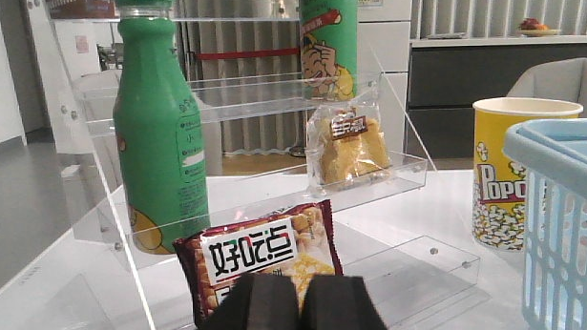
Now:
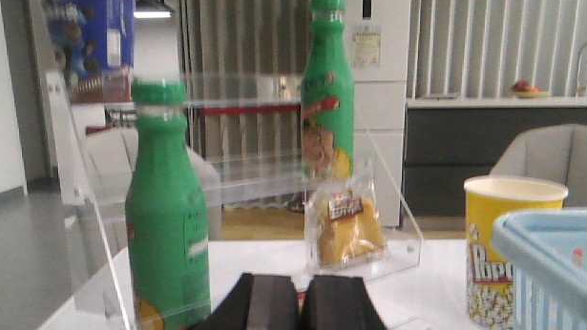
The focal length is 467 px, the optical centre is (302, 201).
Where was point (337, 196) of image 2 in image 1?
[339, 113]
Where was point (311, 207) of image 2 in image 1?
[312, 125]
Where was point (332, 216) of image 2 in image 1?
[335, 134]
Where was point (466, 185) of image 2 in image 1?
[475, 105]
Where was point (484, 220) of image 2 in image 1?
[494, 138]
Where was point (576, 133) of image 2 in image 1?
[586, 67]
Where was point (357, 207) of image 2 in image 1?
[361, 125]
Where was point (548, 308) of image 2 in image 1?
[563, 210]
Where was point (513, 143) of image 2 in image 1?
[520, 78]
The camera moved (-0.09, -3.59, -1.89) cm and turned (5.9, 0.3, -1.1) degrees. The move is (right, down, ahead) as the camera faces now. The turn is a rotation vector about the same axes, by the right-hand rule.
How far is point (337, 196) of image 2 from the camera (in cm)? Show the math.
Same point in image 1: (339, 113)
Lens distortion: small
Corrected for the turn = (339, 113) rotated by (-5.9, -0.3, 1.1) degrees = (337, 163)
Shift in y = 163 - 196 = -33 px
Pixels from centre = 163 - 201 = -38 px
Depth = (focal length * move down - pixels from centre * move ahead) / shift = (467 * (-3.59) - (-38) * (-1.89)) / (-33) = (-1676.53 - 71.82) / (-33) = -1748.35 / (-33) = 53.0 cm
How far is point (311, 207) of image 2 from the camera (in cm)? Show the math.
Same point in image 1: (312, 125)
Lens distortion: small
Corrected for the turn = (312, 125) rotated by (-5.9, -0.3, 1.1) degrees = (310, 174)
Shift in y = 174 - 207 = -33 px
Pixels from centre = 174 - 201 = -27 px
Depth = (focal length * move down - pixels from centre * move ahead) / shift = (467 * (-3.59) - (-27) * (-1.89)) / (-33) = (-1676.53 - 51.03) / (-33) = -1727.56 / (-33) = 52.4 cm
